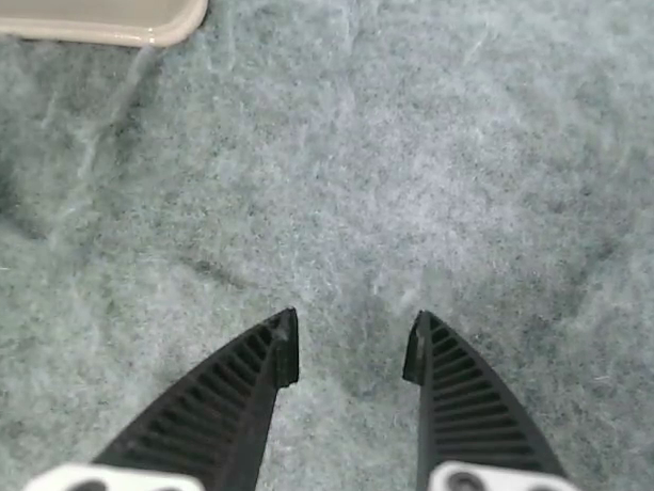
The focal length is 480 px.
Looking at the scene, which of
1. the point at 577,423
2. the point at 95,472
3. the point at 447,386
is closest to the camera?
the point at 95,472

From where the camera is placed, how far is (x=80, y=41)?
6.90 inches

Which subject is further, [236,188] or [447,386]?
[236,188]

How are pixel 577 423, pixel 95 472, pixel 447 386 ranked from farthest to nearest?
pixel 577 423, pixel 447 386, pixel 95 472

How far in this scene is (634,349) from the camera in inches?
5.90

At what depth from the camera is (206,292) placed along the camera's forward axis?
6.22 inches

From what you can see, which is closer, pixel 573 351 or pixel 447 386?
pixel 447 386

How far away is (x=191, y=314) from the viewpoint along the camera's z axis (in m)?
0.157

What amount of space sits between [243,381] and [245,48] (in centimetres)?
12.2

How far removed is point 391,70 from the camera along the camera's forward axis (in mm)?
169

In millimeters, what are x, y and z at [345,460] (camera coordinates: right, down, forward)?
(5, 65, 147)

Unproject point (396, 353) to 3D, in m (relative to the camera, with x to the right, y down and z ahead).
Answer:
(0.022, 0.034, 0.153)

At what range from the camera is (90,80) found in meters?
0.173

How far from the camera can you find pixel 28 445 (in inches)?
5.95

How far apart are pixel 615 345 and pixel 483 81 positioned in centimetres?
9.4

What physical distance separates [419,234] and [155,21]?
0.394 ft

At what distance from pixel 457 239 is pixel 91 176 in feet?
0.413

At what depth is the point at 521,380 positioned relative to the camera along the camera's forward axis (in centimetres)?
15.0

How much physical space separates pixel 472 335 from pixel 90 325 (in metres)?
0.123

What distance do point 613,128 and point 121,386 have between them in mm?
181

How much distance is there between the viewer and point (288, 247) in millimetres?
160

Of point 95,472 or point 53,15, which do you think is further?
point 53,15

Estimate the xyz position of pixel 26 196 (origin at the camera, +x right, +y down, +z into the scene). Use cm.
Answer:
(-10.4, -1.7, 16.6)
